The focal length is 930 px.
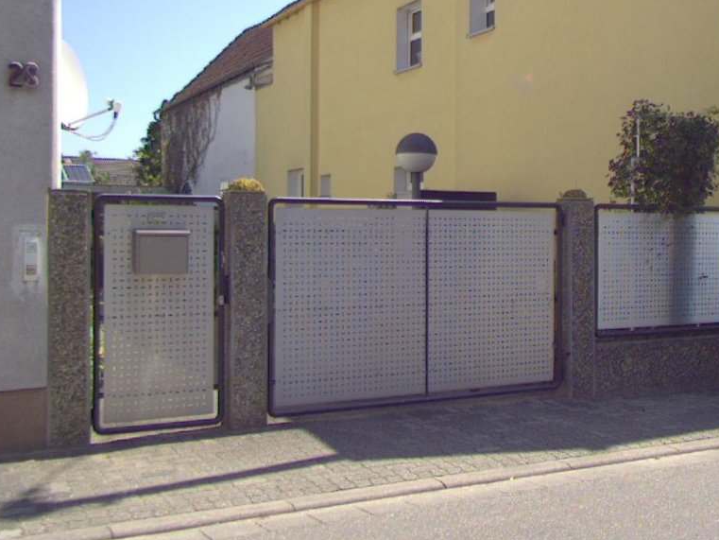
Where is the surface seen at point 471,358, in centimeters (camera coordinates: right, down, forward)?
(99, 74, 812)

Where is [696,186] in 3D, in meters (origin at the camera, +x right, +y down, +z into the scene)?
(3.41, -0.80, 9.16)

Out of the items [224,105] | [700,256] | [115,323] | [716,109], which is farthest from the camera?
[224,105]

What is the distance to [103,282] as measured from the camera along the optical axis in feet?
22.3

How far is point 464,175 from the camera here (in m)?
15.0

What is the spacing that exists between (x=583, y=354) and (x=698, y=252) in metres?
2.78

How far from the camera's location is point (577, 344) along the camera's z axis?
853 cm

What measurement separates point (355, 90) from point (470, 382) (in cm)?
1166

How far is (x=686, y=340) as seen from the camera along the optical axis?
30.1 ft

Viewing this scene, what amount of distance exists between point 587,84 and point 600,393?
5.20 meters

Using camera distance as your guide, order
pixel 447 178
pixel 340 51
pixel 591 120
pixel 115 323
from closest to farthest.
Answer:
pixel 115 323, pixel 591 120, pixel 447 178, pixel 340 51

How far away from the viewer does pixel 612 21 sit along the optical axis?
11.7 meters

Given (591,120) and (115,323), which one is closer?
(115,323)

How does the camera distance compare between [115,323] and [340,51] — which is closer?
[115,323]

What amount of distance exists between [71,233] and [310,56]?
1488cm

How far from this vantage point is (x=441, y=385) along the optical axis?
8.57 meters

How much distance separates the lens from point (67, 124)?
8.20 m

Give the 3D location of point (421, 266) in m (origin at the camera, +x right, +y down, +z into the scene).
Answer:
(0.54, -0.03, 7.98)

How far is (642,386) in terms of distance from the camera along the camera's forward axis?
8.81 metres

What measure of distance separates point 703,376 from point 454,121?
23.5ft

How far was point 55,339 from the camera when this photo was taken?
6.59 m

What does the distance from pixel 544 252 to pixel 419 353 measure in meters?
1.59

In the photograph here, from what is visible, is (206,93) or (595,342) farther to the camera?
(206,93)
